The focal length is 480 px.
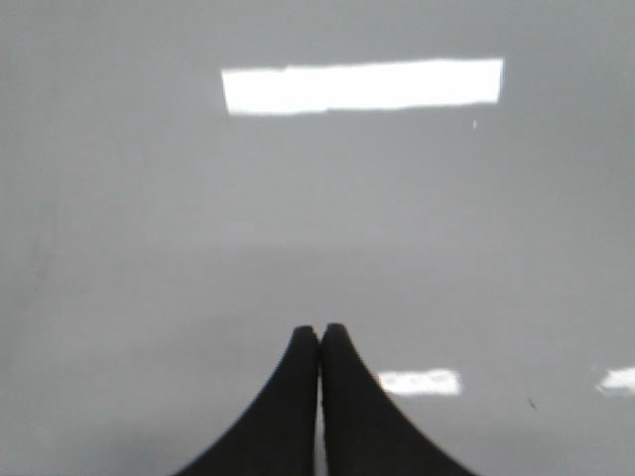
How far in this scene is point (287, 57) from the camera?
0.215 meters

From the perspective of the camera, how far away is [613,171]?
0.206 m

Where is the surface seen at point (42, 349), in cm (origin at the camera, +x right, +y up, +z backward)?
(-10.8, -4.7, -18.9)

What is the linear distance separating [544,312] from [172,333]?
147mm

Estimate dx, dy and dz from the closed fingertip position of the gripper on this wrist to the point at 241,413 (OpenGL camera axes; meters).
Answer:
(-0.031, -0.038, -0.068)

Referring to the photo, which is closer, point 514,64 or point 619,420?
point 619,420

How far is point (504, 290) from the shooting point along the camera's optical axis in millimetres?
195

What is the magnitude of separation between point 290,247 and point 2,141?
0.426 ft

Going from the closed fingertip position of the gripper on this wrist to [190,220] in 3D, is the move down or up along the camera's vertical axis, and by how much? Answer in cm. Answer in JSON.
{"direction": "up", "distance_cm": 3.5}

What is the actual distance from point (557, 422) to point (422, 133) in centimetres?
12.5

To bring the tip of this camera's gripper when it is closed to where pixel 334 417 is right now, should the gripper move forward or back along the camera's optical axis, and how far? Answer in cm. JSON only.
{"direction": "back", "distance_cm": 4.1}

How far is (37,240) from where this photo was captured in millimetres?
198

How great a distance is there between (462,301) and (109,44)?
187mm

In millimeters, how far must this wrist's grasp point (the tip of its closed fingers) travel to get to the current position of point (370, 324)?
78

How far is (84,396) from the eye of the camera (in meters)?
0.186

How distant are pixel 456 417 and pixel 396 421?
0.127 metres

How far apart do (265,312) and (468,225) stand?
0.090 metres

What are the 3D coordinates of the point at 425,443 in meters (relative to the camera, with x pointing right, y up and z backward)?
(0.014, -0.030, -0.068)

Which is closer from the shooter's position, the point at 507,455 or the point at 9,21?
the point at 507,455

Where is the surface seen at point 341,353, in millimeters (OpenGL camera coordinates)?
(4, -25, -97)

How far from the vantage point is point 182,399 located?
0.612 feet

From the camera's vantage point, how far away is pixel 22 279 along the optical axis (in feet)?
0.639

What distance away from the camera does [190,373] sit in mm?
189

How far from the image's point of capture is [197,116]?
0.685 ft

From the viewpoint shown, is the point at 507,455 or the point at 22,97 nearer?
the point at 507,455
